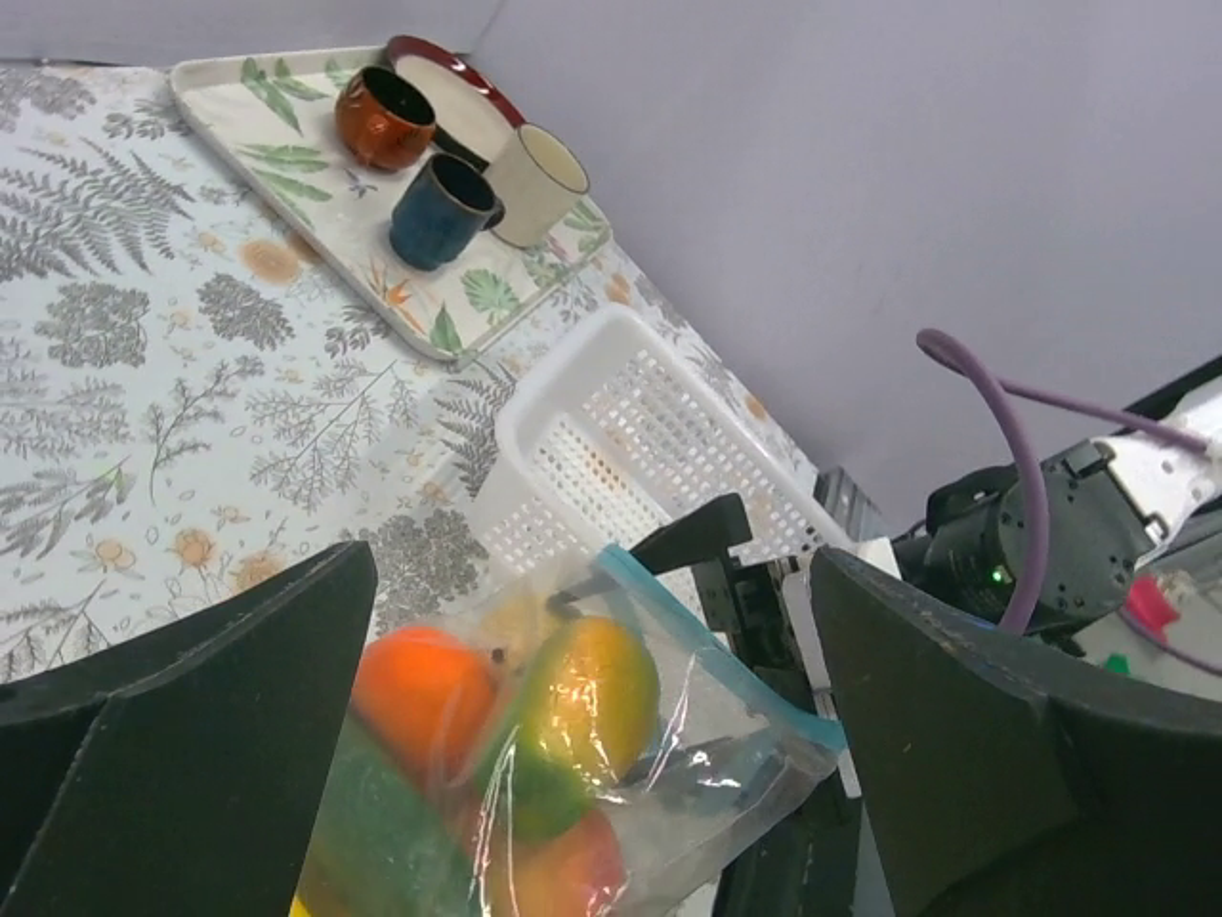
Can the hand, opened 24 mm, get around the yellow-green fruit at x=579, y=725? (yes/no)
No.
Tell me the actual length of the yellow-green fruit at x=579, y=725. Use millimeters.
92 mm.
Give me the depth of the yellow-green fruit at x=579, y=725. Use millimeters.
297 mm.
